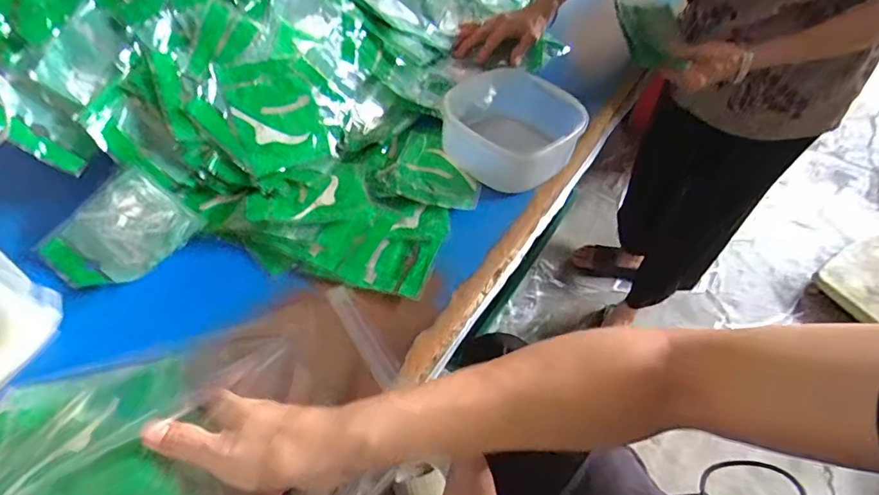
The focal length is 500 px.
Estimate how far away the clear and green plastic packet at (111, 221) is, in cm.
54.8
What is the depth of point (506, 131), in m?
0.623
